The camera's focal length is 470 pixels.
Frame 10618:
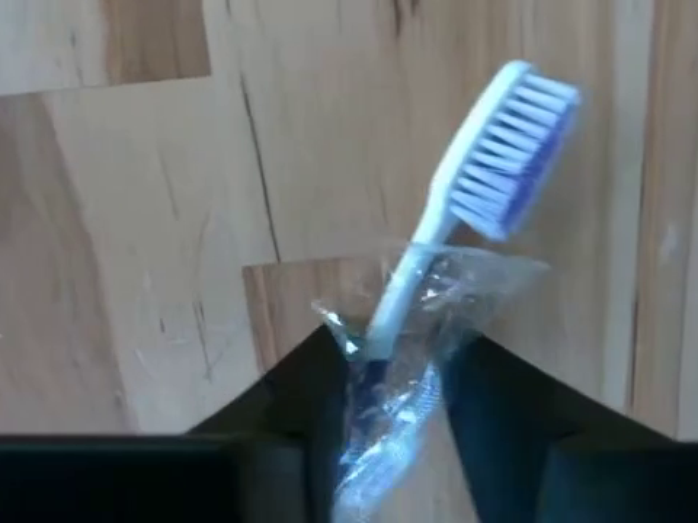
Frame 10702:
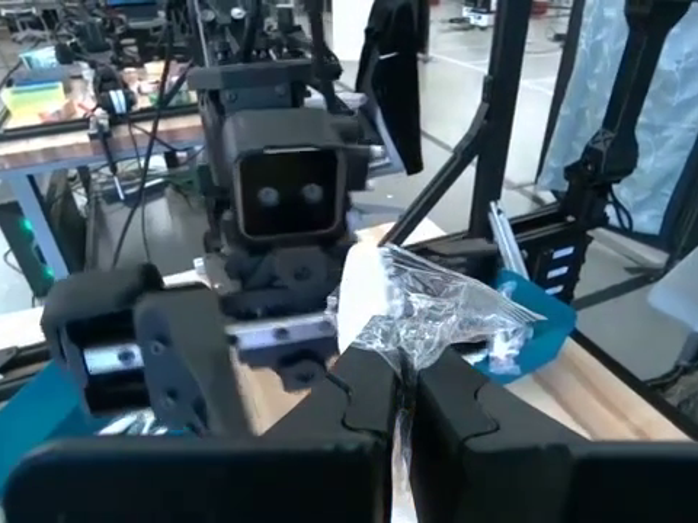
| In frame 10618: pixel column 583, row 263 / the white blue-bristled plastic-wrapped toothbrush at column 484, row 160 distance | 1.4 inches. |
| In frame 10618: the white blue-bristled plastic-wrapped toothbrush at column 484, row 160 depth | 3.1 inches. |
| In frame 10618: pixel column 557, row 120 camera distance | 3.0 inches. |
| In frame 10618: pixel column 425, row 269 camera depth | 3.4 inches. |
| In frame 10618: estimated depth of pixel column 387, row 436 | 3.7 inches. |
